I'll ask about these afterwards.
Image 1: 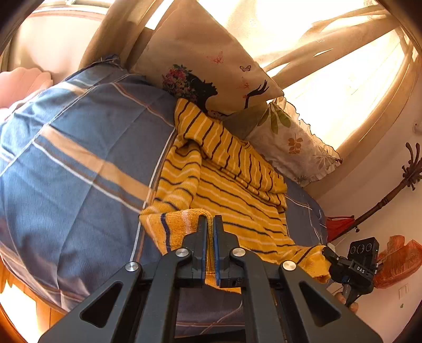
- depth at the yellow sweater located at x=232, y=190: 14.1 in
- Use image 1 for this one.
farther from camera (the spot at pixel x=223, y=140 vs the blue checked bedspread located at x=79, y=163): the spot at pixel x=223, y=140
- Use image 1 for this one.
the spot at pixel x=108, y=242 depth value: 6.1 in
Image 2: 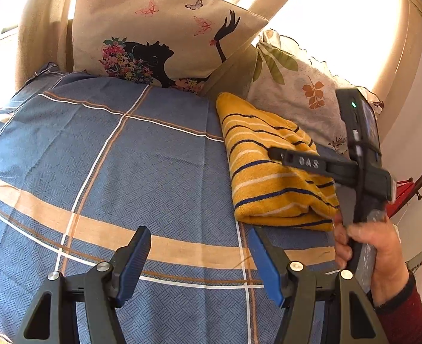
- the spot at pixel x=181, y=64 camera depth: 12.7 in
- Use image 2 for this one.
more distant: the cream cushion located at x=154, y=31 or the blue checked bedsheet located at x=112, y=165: the cream cushion
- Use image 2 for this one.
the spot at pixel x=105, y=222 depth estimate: 6.2 in
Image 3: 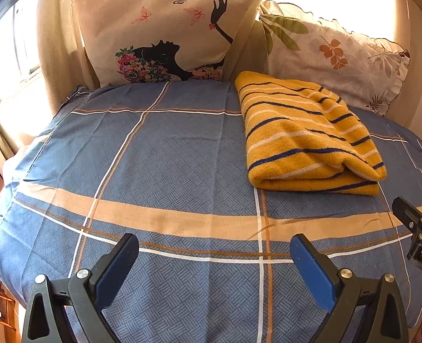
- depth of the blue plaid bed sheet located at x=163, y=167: 8.3 in
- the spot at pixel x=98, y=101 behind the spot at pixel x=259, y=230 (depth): 7.0 in
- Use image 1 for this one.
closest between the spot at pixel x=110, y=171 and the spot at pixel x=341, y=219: the spot at pixel x=110, y=171
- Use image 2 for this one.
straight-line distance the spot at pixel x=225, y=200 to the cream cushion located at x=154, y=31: 12.3 in
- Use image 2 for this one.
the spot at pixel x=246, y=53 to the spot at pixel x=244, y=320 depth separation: 10.0 in
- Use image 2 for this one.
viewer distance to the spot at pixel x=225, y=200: 9.1 in
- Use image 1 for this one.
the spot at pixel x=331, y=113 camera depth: 19.7 in
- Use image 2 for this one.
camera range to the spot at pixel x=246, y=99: 17.9 in
